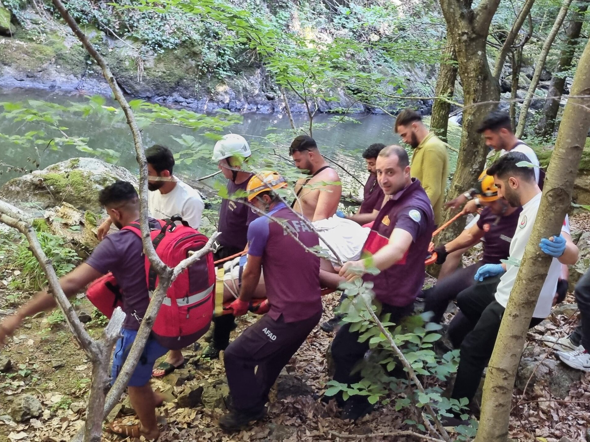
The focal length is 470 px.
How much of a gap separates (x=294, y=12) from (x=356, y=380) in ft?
74.7

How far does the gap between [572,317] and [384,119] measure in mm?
24417

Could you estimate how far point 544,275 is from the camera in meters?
1.70

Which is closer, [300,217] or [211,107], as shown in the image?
[300,217]

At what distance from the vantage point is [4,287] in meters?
5.23

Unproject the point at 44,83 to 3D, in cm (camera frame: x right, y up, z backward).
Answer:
(-990, 543, -1883)

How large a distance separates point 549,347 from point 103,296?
317cm

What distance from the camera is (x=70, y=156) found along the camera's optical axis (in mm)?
11162

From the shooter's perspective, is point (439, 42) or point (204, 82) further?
point (204, 82)

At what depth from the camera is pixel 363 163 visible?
42.7 feet

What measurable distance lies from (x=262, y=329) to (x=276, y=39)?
3.68 meters

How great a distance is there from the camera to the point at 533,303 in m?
1.72

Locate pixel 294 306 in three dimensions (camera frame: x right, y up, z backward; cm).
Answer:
(-1, -53, -293)

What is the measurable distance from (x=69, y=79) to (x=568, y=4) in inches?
731

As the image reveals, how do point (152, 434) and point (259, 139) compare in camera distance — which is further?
point (259, 139)

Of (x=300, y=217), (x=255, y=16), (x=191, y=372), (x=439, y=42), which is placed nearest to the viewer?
(x=300, y=217)

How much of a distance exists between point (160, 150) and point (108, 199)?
0.69 m

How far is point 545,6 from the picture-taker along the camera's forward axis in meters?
10.4

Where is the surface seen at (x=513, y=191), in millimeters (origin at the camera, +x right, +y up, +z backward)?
(1256, 169, -2703)

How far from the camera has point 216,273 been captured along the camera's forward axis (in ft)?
11.5

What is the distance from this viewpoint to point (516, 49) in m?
7.37

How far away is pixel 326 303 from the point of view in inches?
204

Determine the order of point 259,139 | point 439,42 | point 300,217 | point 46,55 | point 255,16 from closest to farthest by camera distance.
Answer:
point 300,217
point 255,16
point 439,42
point 259,139
point 46,55
